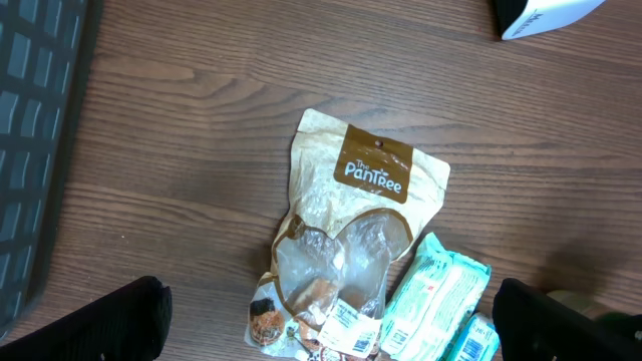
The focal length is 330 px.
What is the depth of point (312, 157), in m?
0.290
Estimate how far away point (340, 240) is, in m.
0.283
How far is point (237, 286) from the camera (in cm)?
31.0
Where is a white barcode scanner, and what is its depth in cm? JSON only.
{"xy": [527, 16], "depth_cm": 28.6}
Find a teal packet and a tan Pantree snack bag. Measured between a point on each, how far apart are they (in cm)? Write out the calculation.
Teal packet: pixel (437, 294), depth ≈ 30.2 cm
Tan Pantree snack bag: pixel (368, 184), depth ≈ 28.5 cm
Offset in the image plane ≈ 12.3 cm
Depth offset = 30.2 − 28.5 = 1.7 cm
Total distance = √(offset in the image plane² + depth offset²) = √(12.3² + 1.7²) = 12.4 cm
